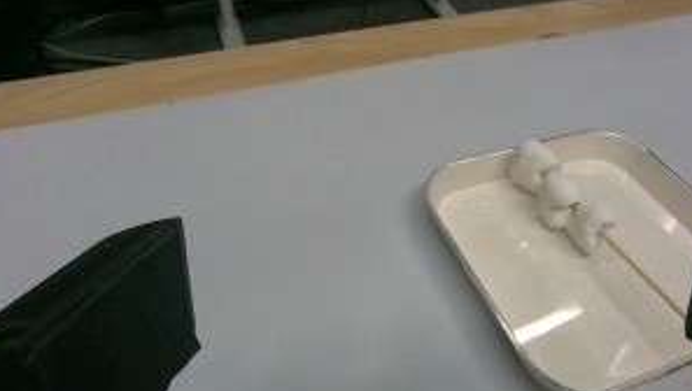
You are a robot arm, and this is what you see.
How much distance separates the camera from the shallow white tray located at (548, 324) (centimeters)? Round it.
23 cm
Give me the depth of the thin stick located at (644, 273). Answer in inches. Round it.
10 in
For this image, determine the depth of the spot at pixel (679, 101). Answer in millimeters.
371 mm
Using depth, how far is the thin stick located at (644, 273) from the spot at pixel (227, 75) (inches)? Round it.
14 in
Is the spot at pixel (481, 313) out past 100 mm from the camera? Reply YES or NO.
YES
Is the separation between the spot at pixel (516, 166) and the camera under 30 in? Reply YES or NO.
YES
